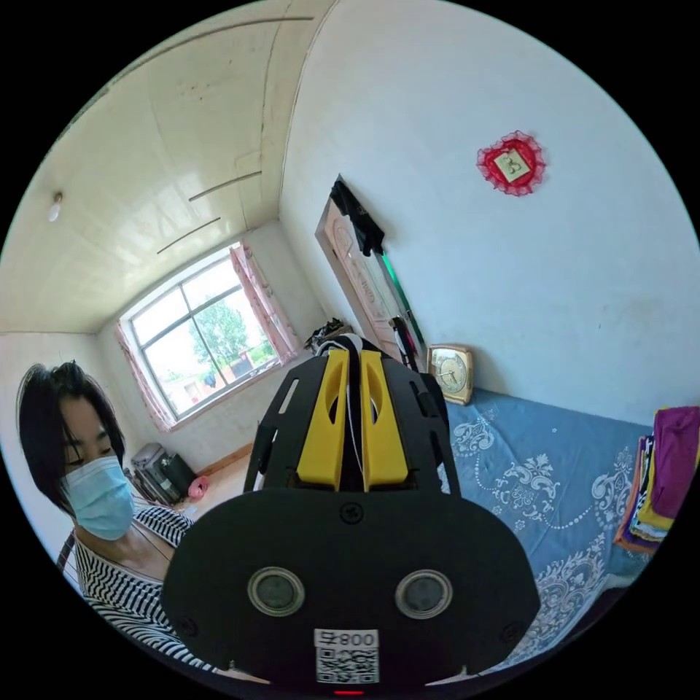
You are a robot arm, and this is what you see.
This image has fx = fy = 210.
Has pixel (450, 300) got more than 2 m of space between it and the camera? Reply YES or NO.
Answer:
NO
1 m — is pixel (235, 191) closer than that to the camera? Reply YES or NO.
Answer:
NO
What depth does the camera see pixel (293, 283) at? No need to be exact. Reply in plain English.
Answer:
The camera is separated from pixel (293, 283) by 4.0 m.
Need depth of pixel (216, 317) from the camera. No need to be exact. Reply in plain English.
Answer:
Pixel (216, 317) sits 3.7 m from the camera.
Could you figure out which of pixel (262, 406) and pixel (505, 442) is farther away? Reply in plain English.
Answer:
In this photo, of pixel (262, 406) and pixel (505, 442), the more distant one is pixel (262, 406).
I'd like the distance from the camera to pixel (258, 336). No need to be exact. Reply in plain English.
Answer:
The range from the camera to pixel (258, 336) is 4.0 m.
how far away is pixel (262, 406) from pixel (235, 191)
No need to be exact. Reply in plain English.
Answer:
Pixel (262, 406) lies at a distance from pixel (235, 191) of about 3.9 m.
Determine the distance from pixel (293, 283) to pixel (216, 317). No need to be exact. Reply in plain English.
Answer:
Pixel (216, 317) lies at a distance from pixel (293, 283) of about 1.8 m.
